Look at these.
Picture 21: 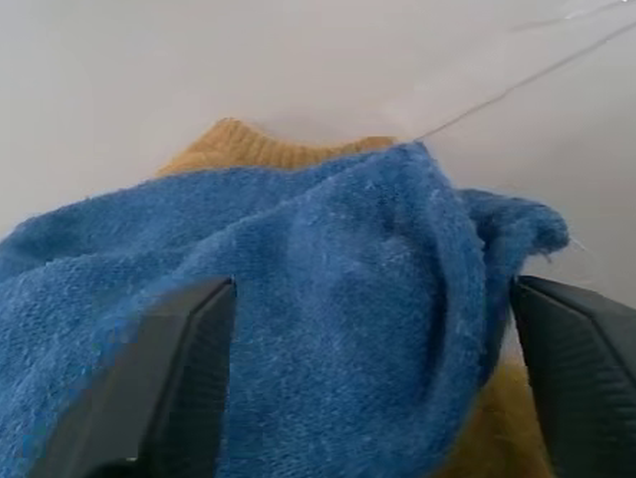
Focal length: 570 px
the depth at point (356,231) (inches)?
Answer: Roughly 4.7 in.
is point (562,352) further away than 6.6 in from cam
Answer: Nope.
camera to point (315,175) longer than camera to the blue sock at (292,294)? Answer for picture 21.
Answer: Yep.
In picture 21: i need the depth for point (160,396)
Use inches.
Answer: Roughly 2.6 in.
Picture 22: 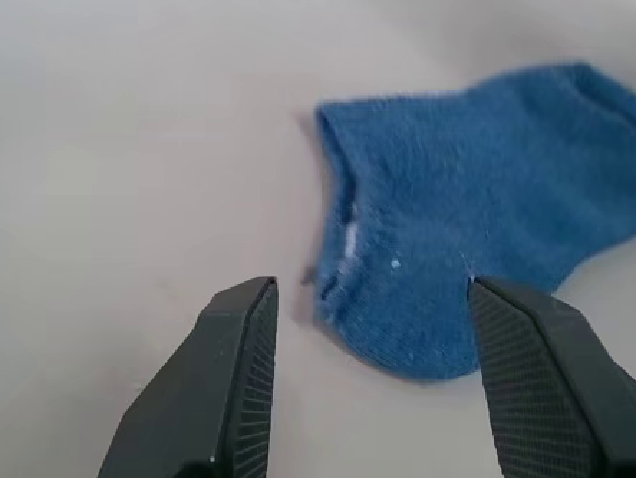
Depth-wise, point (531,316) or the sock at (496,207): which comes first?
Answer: Point (531,316).
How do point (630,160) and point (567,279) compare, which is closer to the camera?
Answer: Point (567,279).
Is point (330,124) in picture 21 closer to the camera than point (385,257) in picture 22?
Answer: Nope.
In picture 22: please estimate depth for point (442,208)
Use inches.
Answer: Roughly 7.1 in.
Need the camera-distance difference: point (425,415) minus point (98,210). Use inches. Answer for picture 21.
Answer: Roughly -4.0 in.
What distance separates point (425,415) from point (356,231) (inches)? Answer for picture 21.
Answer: Roughly 1.7 in.
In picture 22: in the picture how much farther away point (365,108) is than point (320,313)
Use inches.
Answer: Roughly 1.7 in.
